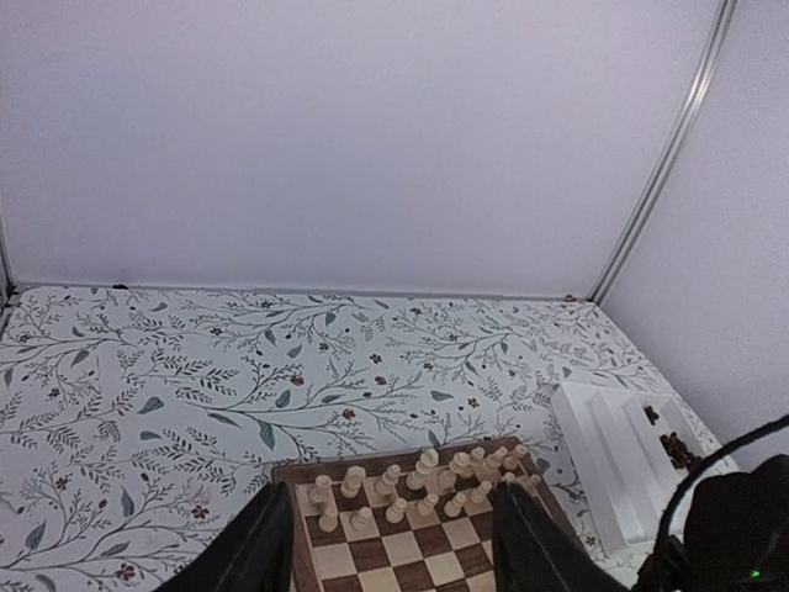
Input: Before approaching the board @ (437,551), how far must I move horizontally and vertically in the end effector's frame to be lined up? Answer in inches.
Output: 1.6 inches right / 10.3 inches down
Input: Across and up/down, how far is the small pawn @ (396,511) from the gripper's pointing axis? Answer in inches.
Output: 0.1 inches right / 9.2 inches down
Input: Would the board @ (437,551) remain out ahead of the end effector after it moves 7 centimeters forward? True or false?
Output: True
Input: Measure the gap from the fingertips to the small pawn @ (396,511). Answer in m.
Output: 0.282 meters
